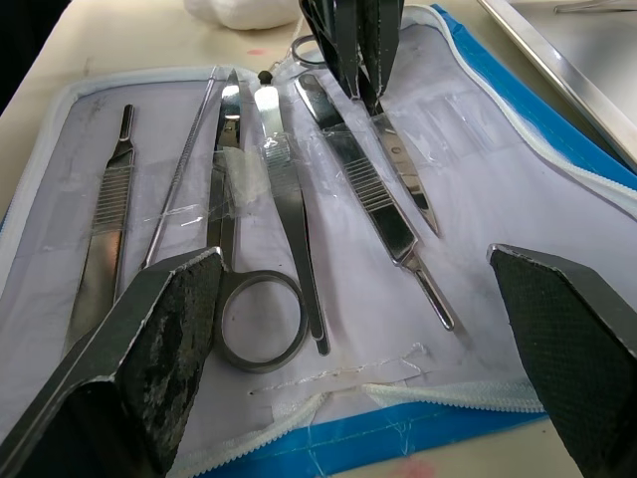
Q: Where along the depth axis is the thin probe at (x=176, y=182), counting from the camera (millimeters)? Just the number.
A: 128
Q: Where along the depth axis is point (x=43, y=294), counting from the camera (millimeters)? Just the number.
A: 101
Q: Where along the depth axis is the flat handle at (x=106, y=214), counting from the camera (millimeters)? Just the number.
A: 121
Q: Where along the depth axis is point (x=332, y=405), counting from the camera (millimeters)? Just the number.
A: 86
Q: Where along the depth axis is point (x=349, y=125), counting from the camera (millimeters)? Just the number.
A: 150
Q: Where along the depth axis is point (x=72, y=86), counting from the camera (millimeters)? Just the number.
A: 179
